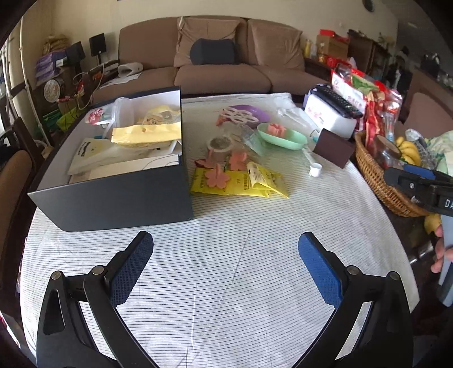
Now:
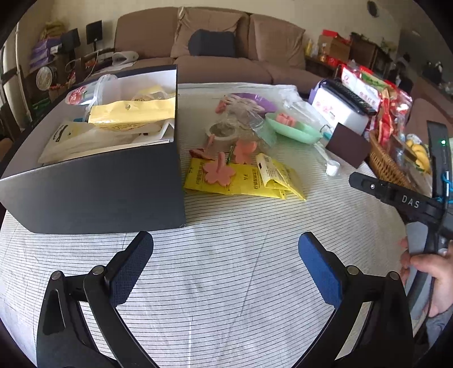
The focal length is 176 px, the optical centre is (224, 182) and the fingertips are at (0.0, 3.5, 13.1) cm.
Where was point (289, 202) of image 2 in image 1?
[273, 200]
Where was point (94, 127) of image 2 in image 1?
[116, 144]
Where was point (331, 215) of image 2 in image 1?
[311, 209]
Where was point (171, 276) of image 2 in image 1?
[182, 255]
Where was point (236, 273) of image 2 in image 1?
[229, 252]
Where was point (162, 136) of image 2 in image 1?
[172, 151]
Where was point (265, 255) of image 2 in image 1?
[252, 240]
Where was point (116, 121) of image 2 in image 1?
[136, 142]
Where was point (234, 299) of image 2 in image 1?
[227, 271]
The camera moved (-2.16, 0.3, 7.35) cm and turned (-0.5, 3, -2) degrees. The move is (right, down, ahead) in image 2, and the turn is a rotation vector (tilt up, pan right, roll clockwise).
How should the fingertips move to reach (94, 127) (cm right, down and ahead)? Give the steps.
Match in image 1: (116, 144)
Lens distortion: too large to triangulate
Estimated depth ≈ 21.8 cm
Right of the camera ≈ -21.4 cm
Down from the camera ≈ -9.1 cm
From the fingertips = (right, down, depth) - fingertips = (-21.4, -9.1, 21.8) - (0.0, 3.5, 13.1) = (-21.4, -12.6, 8.7) cm
Would the fingertips close on that exact spot? no
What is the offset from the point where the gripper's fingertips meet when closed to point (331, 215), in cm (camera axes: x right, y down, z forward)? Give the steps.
Match in image 1: (311, 209)
Lens distortion: too large to triangulate
Estimated depth ≈ 23.1 cm
Right of the camera ≈ 16.5 cm
Down from the camera ≈ 5.0 cm
From the fingertips = (right, down, depth) - fingertips = (16.5, 5.0, 23.1) - (0.0, 3.5, 13.1) = (16.5, 1.5, 10.0) cm
Would the fingertips close on that exact spot? no
